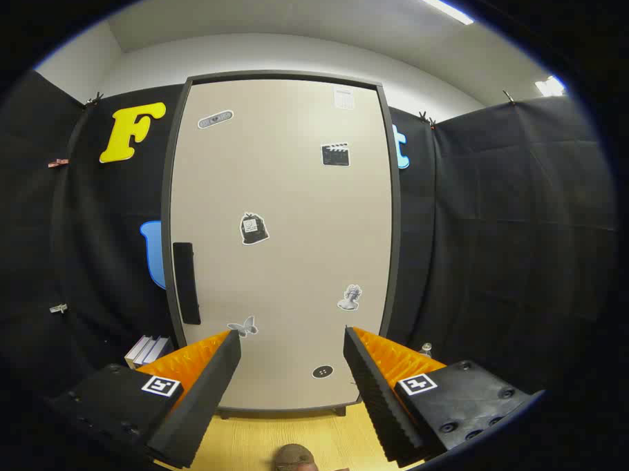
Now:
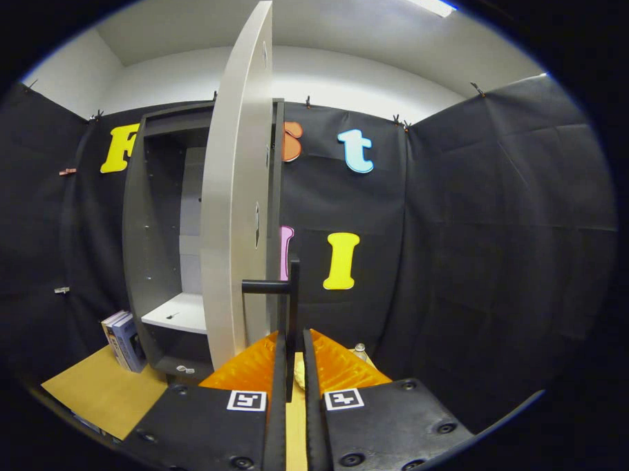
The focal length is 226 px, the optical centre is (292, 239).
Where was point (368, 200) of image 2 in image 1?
[404, 196]
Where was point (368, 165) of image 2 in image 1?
[405, 161]
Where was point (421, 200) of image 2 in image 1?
[453, 197]
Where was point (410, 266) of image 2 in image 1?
[443, 261]
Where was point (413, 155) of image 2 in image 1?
[441, 152]
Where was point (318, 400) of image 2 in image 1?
on the gripper
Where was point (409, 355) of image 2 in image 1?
[441, 347]
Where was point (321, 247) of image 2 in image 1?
hidden
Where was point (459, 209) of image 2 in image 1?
[491, 207]
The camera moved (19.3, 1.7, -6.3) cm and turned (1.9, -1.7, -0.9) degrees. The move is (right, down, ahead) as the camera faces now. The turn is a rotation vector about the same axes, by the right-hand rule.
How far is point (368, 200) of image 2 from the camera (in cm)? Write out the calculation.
Match in image 1: (404, 196)
Lens distortion: too large to triangulate
Depth by eye ~ 97.8 cm
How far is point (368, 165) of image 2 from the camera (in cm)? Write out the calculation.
Match in image 1: (405, 161)
Lens distortion: too large to triangulate
Depth by eye ~ 96.0 cm
